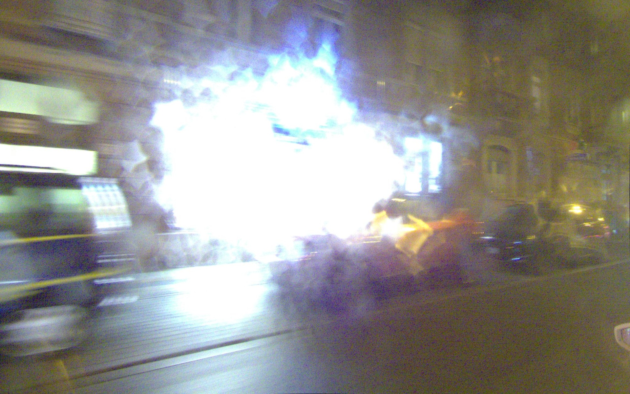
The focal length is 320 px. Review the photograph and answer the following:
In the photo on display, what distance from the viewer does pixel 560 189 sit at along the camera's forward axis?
15627 mm

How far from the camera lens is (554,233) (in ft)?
22.9

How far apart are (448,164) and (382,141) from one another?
120 inches

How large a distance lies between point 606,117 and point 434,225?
2036 cm

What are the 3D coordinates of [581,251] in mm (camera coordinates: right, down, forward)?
(6724, 1263, 8210)

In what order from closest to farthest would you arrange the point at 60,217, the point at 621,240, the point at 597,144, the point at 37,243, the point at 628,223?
the point at 37,243, the point at 60,217, the point at 621,240, the point at 597,144, the point at 628,223

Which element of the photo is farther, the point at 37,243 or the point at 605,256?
the point at 605,256

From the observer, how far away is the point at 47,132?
5995 mm

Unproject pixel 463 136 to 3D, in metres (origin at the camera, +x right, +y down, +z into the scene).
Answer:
(5.27, -2.20, 11.68)

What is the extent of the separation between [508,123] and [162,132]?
12700mm

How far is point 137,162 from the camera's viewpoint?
648 cm

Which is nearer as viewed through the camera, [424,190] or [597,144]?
[424,190]

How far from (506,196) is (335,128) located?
862 centimetres

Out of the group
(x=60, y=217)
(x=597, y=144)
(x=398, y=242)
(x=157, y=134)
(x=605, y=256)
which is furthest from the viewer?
(x=597, y=144)

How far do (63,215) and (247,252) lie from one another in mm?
4848

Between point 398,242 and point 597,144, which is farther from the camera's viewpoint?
point 597,144

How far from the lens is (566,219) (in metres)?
7.60

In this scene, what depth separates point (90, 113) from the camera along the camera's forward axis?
6236mm

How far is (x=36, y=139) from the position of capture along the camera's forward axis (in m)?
5.89

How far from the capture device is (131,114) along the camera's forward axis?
642 centimetres

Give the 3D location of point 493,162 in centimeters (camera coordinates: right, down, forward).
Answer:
(728, -149, 1332)

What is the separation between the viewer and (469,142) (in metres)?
12.1

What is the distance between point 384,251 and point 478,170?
939 centimetres
